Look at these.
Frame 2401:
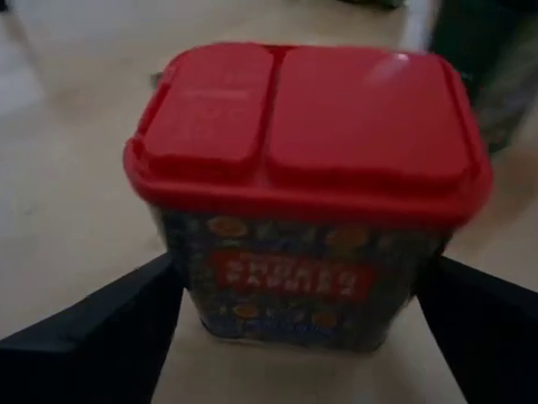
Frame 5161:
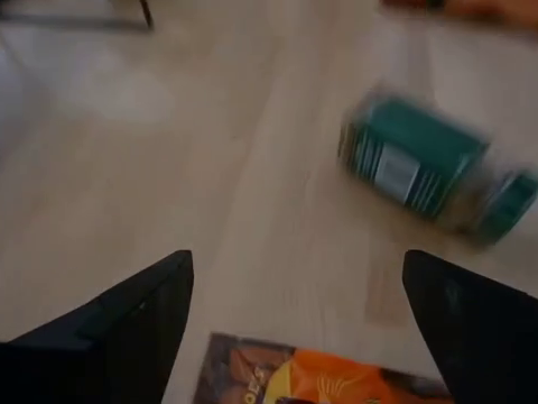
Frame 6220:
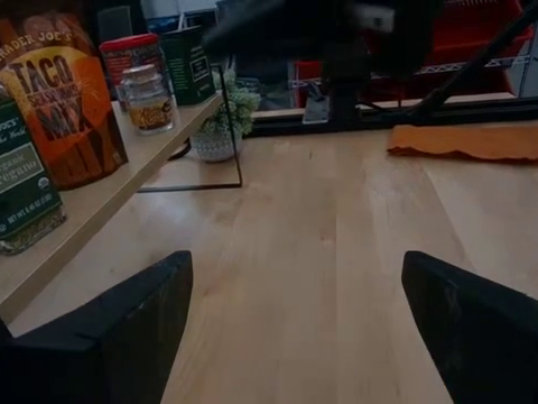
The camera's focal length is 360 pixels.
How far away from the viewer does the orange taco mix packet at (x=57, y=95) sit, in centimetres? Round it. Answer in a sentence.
Relative to the camera, the orange taco mix packet at (x=57, y=95) sits at a depth of 24 cm.
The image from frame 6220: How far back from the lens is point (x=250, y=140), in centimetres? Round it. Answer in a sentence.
Point (x=250, y=140) has a depth from the camera of 73 cm.
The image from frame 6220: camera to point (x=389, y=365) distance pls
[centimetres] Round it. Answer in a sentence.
From where the picture was taken, point (x=389, y=365) is about 27 cm away.
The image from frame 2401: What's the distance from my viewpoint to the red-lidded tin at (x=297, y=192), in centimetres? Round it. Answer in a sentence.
The camera depth at the red-lidded tin at (x=297, y=192) is 6 cm.
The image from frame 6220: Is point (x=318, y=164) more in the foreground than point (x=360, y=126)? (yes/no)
yes
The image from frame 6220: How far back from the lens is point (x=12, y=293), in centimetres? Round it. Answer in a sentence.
In camera coordinates, point (x=12, y=293) has a depth of 17 cm.
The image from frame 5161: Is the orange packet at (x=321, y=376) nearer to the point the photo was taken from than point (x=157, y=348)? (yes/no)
no
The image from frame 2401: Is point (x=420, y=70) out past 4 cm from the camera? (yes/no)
yes
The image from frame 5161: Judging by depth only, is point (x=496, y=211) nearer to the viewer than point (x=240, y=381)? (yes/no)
no
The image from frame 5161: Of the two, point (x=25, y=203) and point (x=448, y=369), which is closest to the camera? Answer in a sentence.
Depth-wise, of point (x=25, y=203) and point (x=448, y=369), the nearer is point (x=448, y=369).
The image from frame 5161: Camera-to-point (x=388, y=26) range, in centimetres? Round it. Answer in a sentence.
The distance from the camera to point (x=388, y=26) is 35 cm.
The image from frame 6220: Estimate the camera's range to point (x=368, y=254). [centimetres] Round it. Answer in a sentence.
From the lens, point (x=368, y=254) is about 38 cm away.
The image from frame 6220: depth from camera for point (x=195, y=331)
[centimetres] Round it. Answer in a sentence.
From where the picture was taken, point (x=195, y=331) is about 32 cm away.
